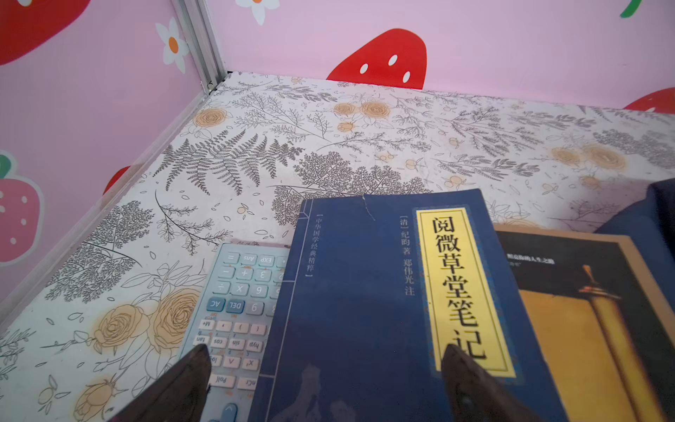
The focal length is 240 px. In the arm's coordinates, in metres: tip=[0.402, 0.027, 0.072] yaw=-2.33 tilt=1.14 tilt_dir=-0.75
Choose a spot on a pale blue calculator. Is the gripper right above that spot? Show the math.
Pale blue calculator: pixel (230, 321)
Going straight down, the gripper lands at: (327, 368)
Offset right in the picture ~ -0.066 m
Offset up in the picture ~ 0.032 m
Picture right, in the arm's axes = (cos(yaw), sin(yaw)) = (cos(-2.33), sin(-2.33)) = (-0.688, -0.725)
Picture up, in the arm's axes = (-sin(yaw), cos(yaw)) = (0.725, -0.688)
Move = offset right * picture right + offset up * picture up = -0.066 * (-0.688, -0.725) + 0.032 * (0.725, -0.688) = (0.069, 0.026) m
Target = tip + move = (0.402, 0.027) + (0.069, 0.026) = (0.471, 0.053) m
Length of the move = sqrt(0.069**2 + 0.026**2) = 0.074 m
Lined up (within 0.02 m)? 0.074 >= 0.02, so no
